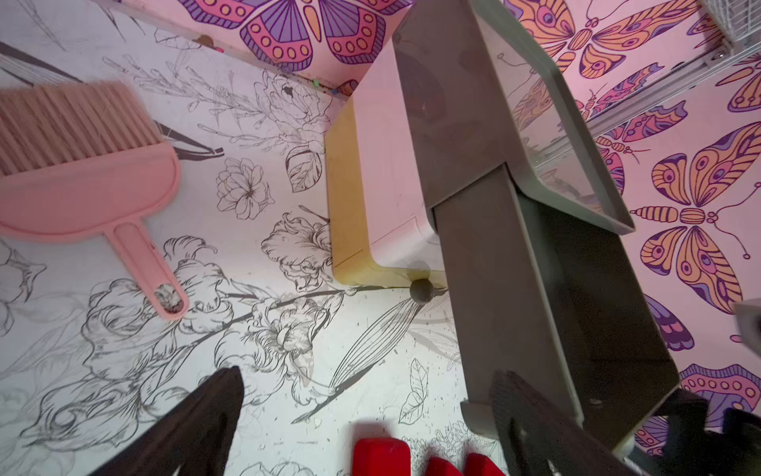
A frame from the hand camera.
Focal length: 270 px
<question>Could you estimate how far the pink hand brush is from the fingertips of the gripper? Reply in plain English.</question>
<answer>It's 257 mm.</answer>
